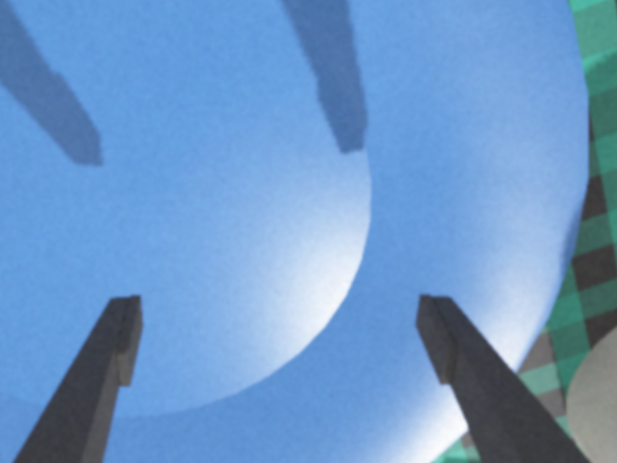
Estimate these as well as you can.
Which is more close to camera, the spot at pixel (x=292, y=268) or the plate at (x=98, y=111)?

plate at (x=98, y=111)

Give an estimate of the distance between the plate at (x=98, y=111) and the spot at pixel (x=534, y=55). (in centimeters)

10.5

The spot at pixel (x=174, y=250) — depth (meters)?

0.166

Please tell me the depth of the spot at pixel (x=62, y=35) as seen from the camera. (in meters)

0.134

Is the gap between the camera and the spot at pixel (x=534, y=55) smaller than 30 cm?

Yes

